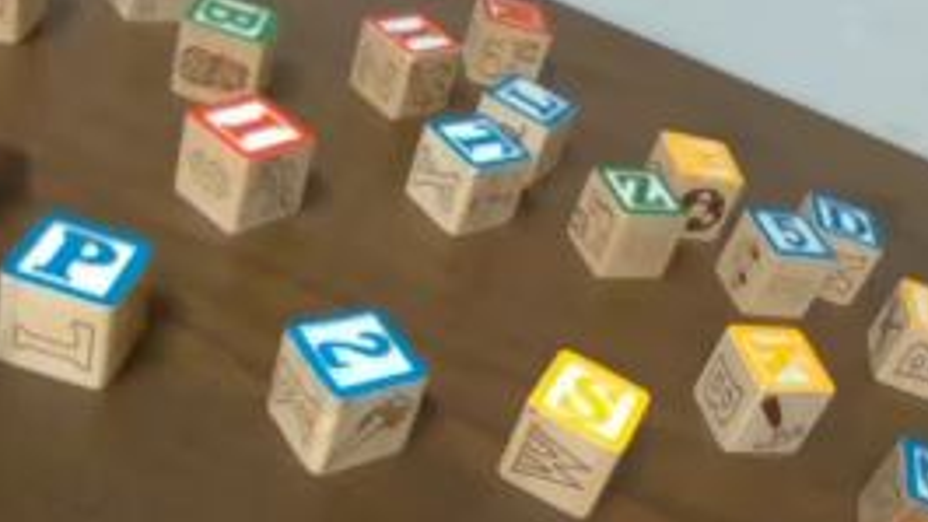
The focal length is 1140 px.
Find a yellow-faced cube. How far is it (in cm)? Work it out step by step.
Pixel: (586, 408)
Opposite edges: (539, 494), (607, 368)
Apparent size = sqrt((607 - 539)^2 + (494 - 368)^2) = 143 px
Real size ≈ 4.1 cm
Distance = focal length * real size / apparent size = 1140 * 4.1 / 143 = 32.7 cm
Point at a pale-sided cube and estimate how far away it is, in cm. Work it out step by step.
Pixel: (351, 373)
Opposite edges: (273, 407), (425, 369)
Apparent size = sqrt((425 - 273)^2 + (407 - 369)^2) = 157 px
Real size ≈ 4.3 cm
Distance = focal length * real size / apparent size = 1140 * 4.3 / 157 = 31.2 cm
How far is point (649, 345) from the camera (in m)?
0.404
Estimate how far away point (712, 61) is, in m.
0.609
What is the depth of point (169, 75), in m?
0.424
